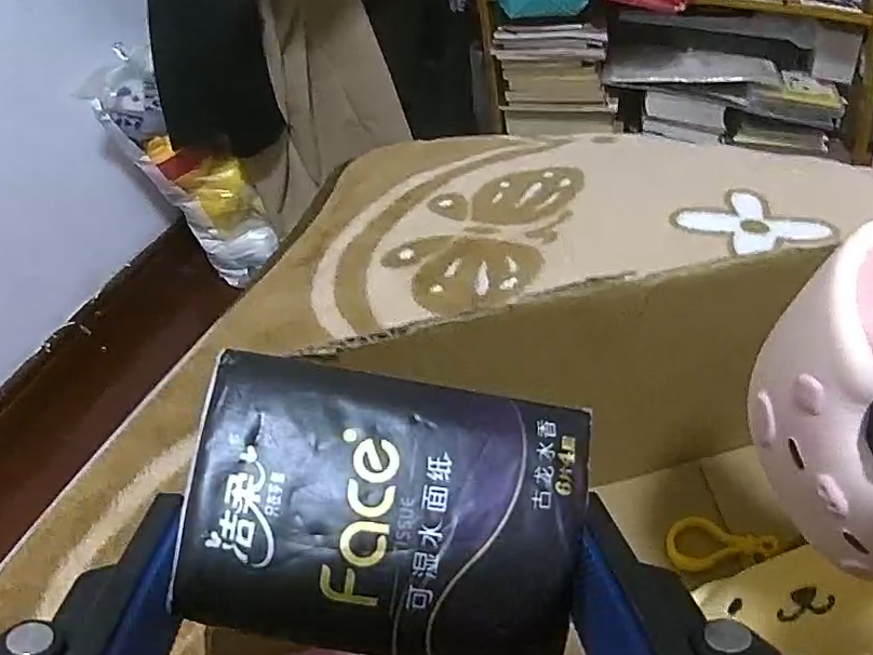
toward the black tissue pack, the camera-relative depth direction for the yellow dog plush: closer
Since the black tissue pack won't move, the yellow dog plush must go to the left in the image to meet it.
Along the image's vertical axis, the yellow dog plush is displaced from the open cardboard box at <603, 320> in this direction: down.
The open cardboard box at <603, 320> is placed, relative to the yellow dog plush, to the left in this shot.
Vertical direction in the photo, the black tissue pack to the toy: up.
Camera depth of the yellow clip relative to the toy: farther.
